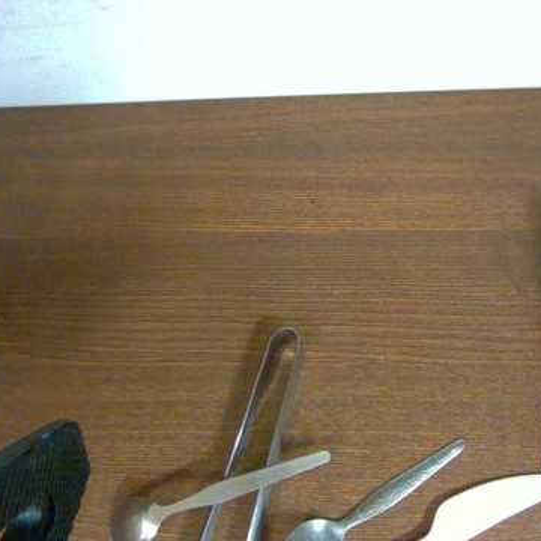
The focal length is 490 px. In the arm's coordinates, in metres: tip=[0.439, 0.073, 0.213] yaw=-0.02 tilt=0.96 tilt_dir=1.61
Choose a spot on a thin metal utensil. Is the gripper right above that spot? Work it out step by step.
Thin metal utensil: at (286, 332)
Going straight down, the gripper lands at: (346, 506)
Offset right in the image ≈ -0.040 m
Offset up in the image ≈ 0.110 m
Image right, in the arm's axes = (cos(yaw), sin(yaw)) = (cos(-0.02), sin(-0.02)) = (1.000, -0.020)
Image up, in the arm's axes = (-sin(yaw), cos(yaw)) = (0.020, 1.000)
Move = offset right * image right + offset up * image up = -0.040 * (1.000, -0.020) + 0.110 * (0.020, 1.000) = (-0.038, 0.111) m
Goal = tip + move = (0.439, 0.073) + (-0.038, 0.111) = (0.401, 0.184) m
Distance to move = sqrt((-0.038)^2 + 0.111^2) = 0.117 m
Lined up (within 0.02 m)? 0.117 >= 0.02, so no
